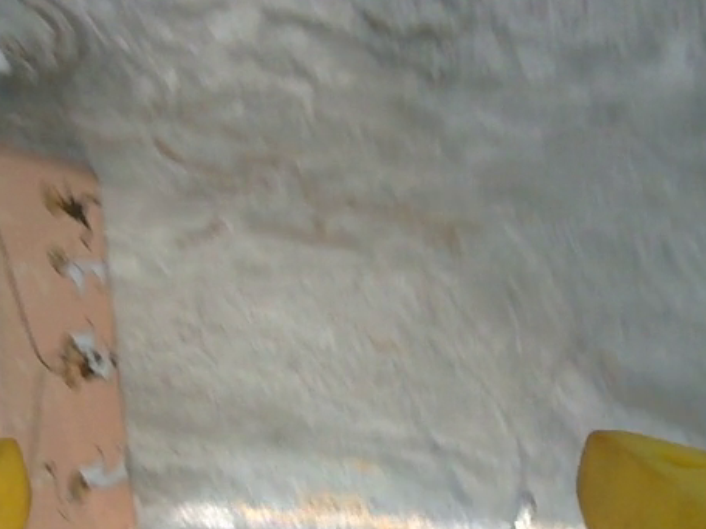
### does the spot at pixel (555, 143) exceed 10 centimetres in distance from the camera
Yes

### Give me the depth of the spot at pixel (13, 237). Answer in cm. Round it. Just the number.
21

### Guess how far the spot at pixel (431, 139) is from the lens. Answer in cm. Round it. Just the number.
24

### Estimate the distance between the camera and the spot at pixel (253, 498). Answer in cm. Round it. Just the number.
25

### Based on this photo, what's the distance between the spot at pixel (431, 139) and the spot at pixel (675, 53) (cm)? Round it. Just the number.
9

### How far would I have to move to get from the spot at pixel (555, 143) to the spot at pixel (140, 129) in a straight line (cm)? Round it. Just the number.
17

### farther from camera: the spot at pixel (140, 129) than the spot at pixel (675, 53)?
Yes

### How far into the scene is the spot at pixel (205, 141), counting from the camera (cm)? Round it. Just the number.
26

